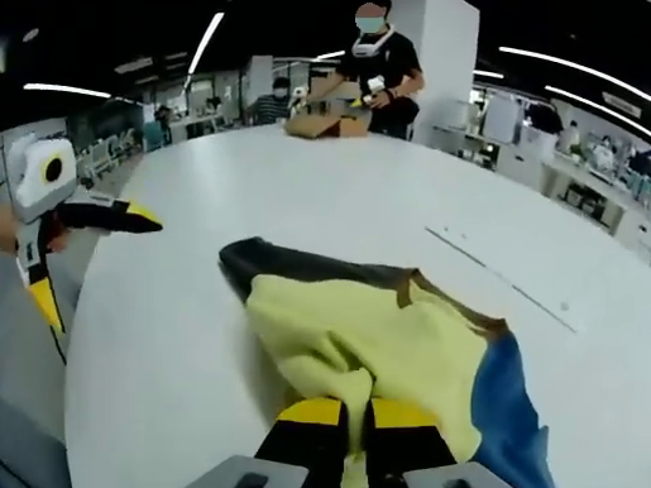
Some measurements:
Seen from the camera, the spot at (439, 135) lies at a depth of 260.3 centimetres.
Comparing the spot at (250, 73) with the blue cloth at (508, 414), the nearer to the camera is the blue cloth at (508, 414).
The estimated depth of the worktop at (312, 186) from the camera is 57.5 centimetres.
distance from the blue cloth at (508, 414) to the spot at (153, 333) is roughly 35.1 centimetres
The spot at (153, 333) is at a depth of 24.3 centimetres.
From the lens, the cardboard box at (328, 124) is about 109.7 centimetres away.
